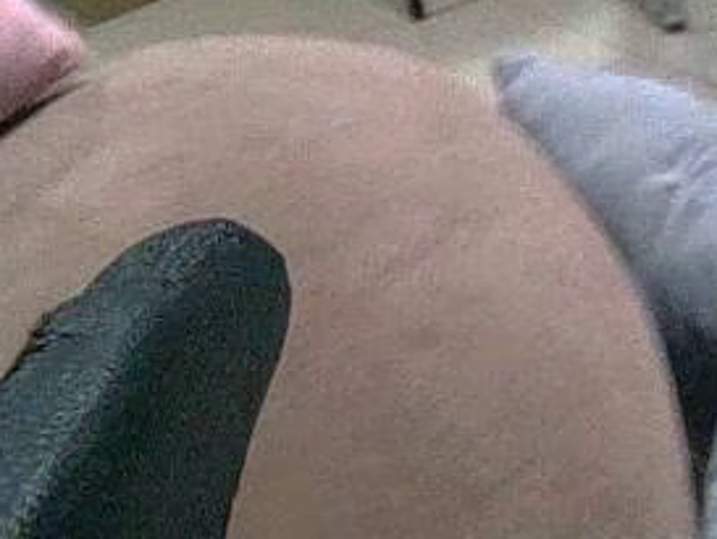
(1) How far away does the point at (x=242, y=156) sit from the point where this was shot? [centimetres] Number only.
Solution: 50.4
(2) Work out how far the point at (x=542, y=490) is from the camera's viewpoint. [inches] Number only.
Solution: 12.3
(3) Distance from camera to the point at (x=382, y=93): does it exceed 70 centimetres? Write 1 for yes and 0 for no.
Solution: 0
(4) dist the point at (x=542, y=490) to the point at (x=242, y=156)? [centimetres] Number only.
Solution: 24.8
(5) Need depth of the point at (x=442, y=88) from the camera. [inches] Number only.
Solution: 22.5
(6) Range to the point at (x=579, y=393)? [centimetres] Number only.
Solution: 34.7
